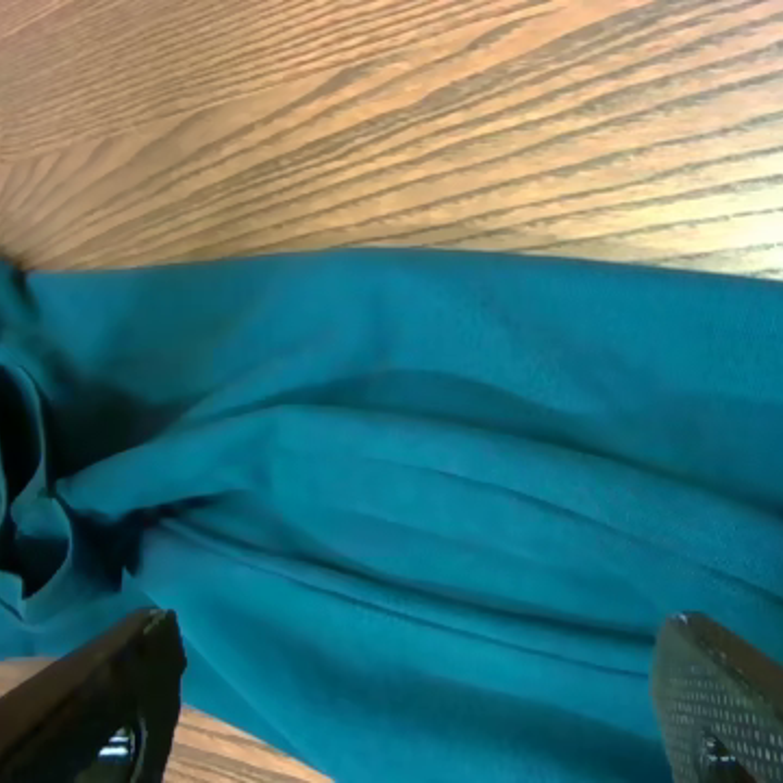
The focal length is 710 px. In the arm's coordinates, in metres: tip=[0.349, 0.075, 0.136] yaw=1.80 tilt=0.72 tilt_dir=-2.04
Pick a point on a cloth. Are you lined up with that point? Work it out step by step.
Cloth: at (429, 460)
Going straight down, the gripper lands at: (668, 516)
Offset right in the picture ≈ -0.081 m
Offset up in the picture ≈ 0.012 m
Picture right, in the arm's axes = (cos(yaw), sin(yaw)) = (cos(1.80), sin(1.80)) = (-0.227, 0.974)
Picture up, in the arm's axes = (-sin(yaw), cos(yaw)) = (-0.974, -0.227)
Move = offset right · picture right + offset up · picture up = -0.081 · (-0.227, 0.974) + 0.012 · (-0.974, -0.227) = (0.007, -0.082) m
New position = tip + move = (0.349, 0.075) + (0.007, -0.082) = (0.356, -0.007) m
Length of the move = √(0.007² + (-0.082)²) = 0.082 m
Lined up (within 0.02 m)? 0.082 ≥ 0.02, so no
